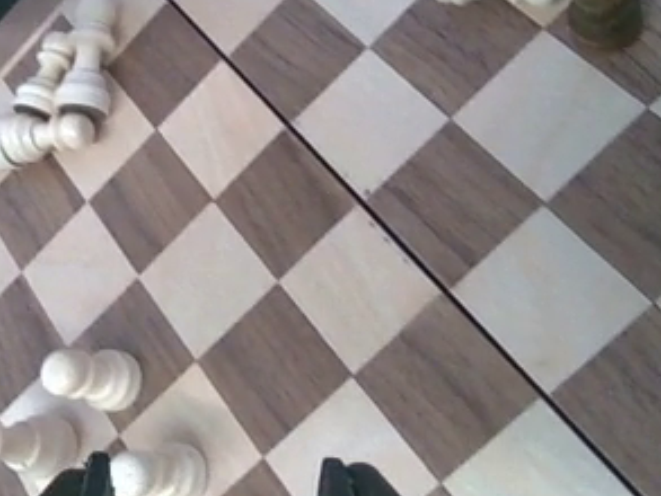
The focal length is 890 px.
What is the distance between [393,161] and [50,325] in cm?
10.8

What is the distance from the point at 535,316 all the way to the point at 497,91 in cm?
5.4

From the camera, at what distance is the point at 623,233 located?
0.645 feet

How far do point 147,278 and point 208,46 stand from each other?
6.8cm

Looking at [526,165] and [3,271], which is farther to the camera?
[3,271]

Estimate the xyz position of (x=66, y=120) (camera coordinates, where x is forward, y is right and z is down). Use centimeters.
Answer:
(24.3, -7.5, -3.6)

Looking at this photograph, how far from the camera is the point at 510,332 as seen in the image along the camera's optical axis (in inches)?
7.86

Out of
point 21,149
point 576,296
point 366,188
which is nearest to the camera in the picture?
point 576,296

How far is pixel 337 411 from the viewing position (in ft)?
0.69

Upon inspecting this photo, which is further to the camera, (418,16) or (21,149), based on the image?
(21,149)

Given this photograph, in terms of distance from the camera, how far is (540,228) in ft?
0.67

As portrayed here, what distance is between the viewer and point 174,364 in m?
0.23

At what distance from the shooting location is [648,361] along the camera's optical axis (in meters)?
0.19

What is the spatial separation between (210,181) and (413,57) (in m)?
0.06

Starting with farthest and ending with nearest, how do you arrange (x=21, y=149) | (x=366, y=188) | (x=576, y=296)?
(x=21, y=149) → (x=366, y=188) → (x=576, y=296)

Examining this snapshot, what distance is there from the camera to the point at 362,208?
219 mm

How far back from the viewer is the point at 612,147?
201 mm

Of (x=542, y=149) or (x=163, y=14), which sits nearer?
(x=542, y=149)

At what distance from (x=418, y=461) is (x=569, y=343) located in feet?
0.13

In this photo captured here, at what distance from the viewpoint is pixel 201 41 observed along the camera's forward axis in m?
0.25

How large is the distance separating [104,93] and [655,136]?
14.4cm

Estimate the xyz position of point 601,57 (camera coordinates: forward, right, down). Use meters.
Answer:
(0.208, 0.060, -0.043)

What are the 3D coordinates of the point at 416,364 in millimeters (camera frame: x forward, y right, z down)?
(206, 19, 26)
